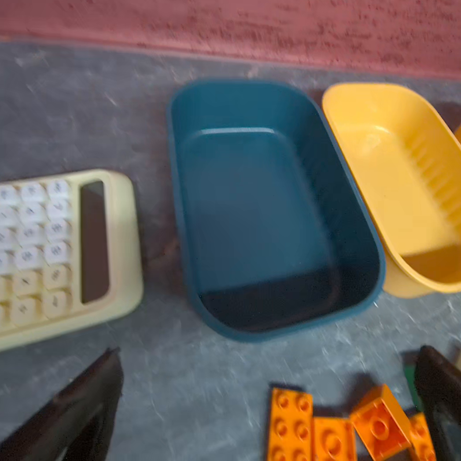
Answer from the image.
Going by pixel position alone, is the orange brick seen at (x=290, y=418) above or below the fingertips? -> below
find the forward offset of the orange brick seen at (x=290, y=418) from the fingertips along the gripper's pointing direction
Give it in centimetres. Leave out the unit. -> 6.7
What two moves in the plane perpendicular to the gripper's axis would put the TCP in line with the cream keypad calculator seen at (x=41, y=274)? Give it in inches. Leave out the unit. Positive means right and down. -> [-6.7, 2.4]
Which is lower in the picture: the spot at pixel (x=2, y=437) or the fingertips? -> the spot at pixel (x=2, y=437)
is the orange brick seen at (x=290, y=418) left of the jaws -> nope
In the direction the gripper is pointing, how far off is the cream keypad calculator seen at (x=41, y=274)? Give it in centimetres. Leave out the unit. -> 10.9
